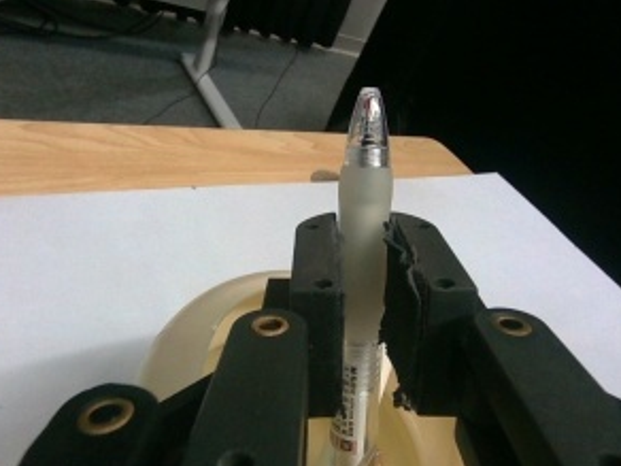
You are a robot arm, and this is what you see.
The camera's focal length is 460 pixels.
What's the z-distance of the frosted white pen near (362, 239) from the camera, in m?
Estimated at 0.103 metres.

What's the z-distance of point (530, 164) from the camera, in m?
Estimated at 0.986 metres.

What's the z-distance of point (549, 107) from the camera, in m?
Estimated at 0.950 metres.

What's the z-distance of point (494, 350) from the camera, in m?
Estimated at 0.065 metres.

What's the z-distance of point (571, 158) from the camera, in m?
Estimated at 0.902 metres.

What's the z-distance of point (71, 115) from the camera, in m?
Estimated at 1.306 metres.

